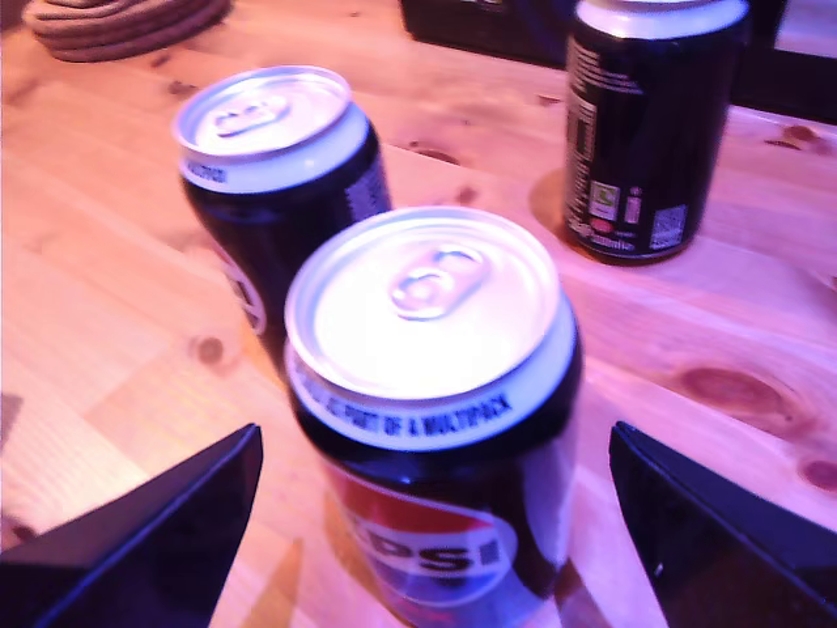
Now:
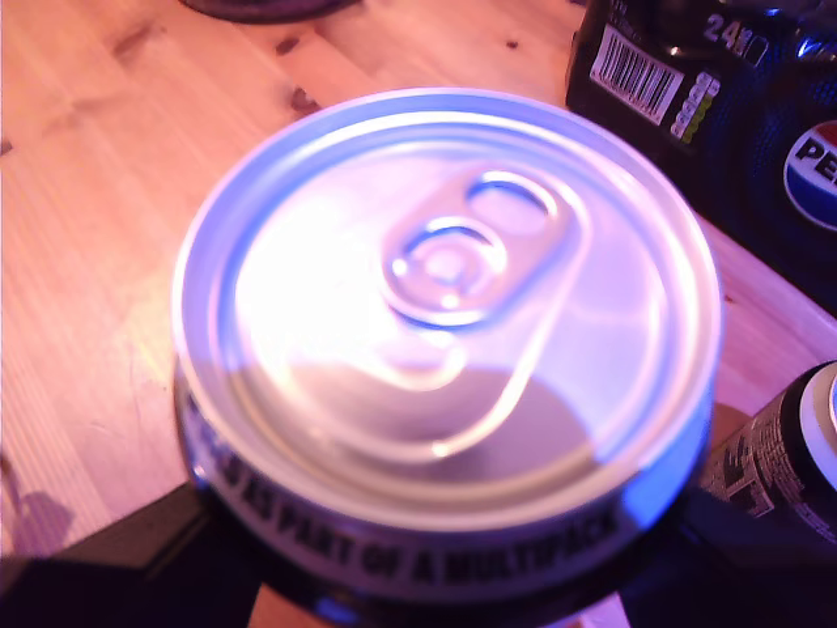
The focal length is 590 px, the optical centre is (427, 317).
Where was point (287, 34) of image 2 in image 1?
[159, 55]
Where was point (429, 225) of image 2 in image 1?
moved
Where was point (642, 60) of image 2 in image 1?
out of view
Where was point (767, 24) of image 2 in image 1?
out of view
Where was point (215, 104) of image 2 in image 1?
[102, 107]
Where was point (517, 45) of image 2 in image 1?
[358, 13]
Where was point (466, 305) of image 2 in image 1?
moved
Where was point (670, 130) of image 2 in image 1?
[485, 1]
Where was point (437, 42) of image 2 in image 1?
[291, 28]
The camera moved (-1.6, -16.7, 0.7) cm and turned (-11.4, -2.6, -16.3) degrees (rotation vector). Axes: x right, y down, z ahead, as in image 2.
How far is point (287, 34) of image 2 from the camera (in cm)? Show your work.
In image 1: (159, 55)
Lens distortion: small
Without the rotation = (159, 55) rotated by (11.4, 2.6, 16.3) degrees = (268, -166)
Parallax in y = -166 − 34 = -200 px
Pixels from centre = -166 − 317 = -483 px
Depth = (focal length × move down − pixels from centre × move ahead) ÷ parallax = (590 × (-16.7) − (-483) × 0.7) ÷ (-200) = (-9853 − (-338.1)) ÷ (-200) = -9514.9 ÷ (-200) = 47.6 cm
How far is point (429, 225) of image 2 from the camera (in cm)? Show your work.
In image 1: it moved, so can't triangulate
Depth ≈ 9.9 cm
